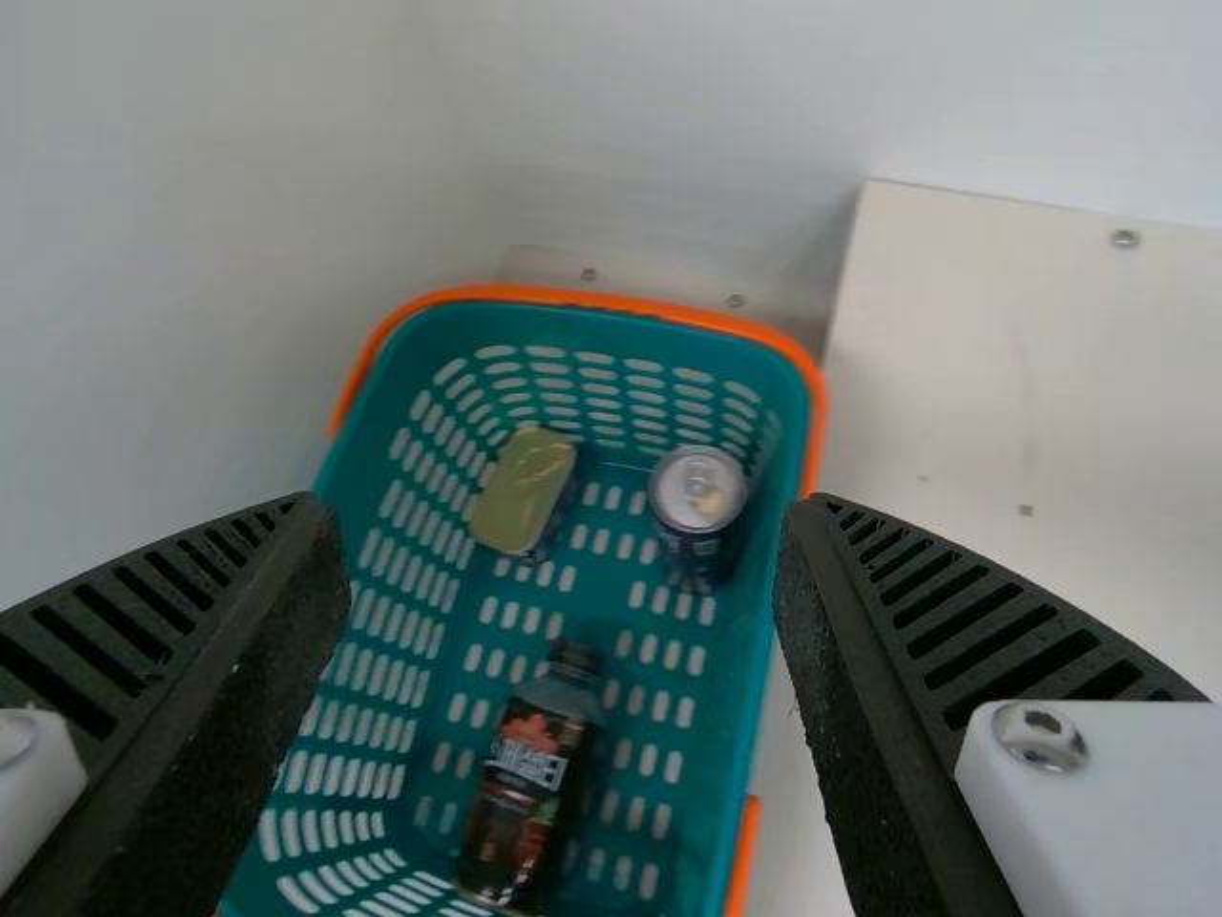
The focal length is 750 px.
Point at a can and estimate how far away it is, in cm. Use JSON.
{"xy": [697, 501], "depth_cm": 43.0}
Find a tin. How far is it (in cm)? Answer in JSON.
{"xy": [524, 490], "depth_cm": 56.0}
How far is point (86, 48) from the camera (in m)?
0.324
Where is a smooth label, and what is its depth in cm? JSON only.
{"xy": [529, 765], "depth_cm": 45.9}
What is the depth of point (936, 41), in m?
0.424
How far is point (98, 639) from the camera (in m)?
0.081
